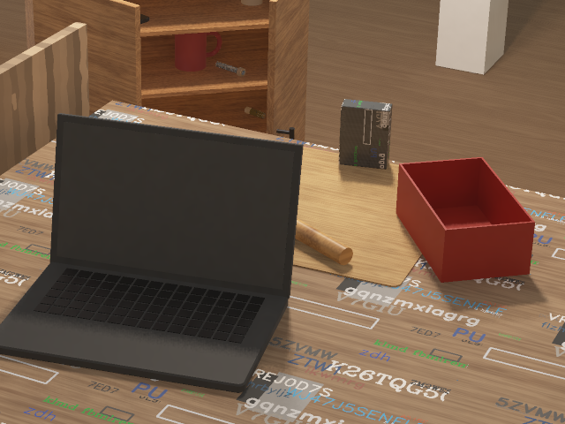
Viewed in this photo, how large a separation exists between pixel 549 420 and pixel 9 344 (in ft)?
2.073

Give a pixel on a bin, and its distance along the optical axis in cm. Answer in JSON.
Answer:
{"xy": [464, 206], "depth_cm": 224.1}

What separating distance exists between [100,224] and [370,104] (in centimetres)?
50.0

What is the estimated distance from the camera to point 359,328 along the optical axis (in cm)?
194.7

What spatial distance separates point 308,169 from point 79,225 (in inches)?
17.27

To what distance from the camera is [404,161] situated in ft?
13.040

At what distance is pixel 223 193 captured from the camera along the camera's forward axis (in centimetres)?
197.7

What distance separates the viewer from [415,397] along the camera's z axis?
5.949ft

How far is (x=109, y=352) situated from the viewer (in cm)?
186.2

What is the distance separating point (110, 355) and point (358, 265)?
39.1 cm

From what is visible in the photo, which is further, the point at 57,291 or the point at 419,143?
the point at 419,143

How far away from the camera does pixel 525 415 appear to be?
1.787 m

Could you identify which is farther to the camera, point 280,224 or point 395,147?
point 395,147

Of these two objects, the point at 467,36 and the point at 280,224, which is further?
the point at 467,36

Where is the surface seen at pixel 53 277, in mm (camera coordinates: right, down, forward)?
(-291, 83, 2015)

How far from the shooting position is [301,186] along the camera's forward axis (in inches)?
90.18

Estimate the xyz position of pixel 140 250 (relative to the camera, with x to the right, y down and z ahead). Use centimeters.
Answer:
(-18.0, 4.9, 201.9)

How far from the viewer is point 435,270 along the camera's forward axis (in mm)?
2067
